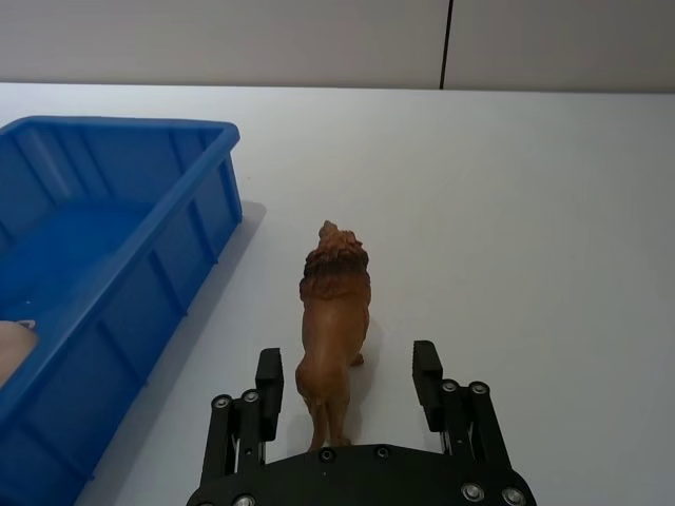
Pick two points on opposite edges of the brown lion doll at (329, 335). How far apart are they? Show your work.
True span ≈ 2.9 cm
Endpoints: (301, 334), (365, 337)
Span in pixels = √((365 − 301)² + (337 − 334)²) = 64 px
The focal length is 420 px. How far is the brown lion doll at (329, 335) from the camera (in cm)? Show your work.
Depth = focal length × true span / span in pixels = 420 × 2.9 / 64 = 19.0 cm
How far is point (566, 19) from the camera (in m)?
0.43
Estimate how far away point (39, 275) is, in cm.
28.4
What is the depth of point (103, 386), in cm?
18.5
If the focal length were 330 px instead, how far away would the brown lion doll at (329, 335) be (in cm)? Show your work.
Depth = focal length × true span / span in pixels = 330 × 2.9 / 64 = 15.0 cm
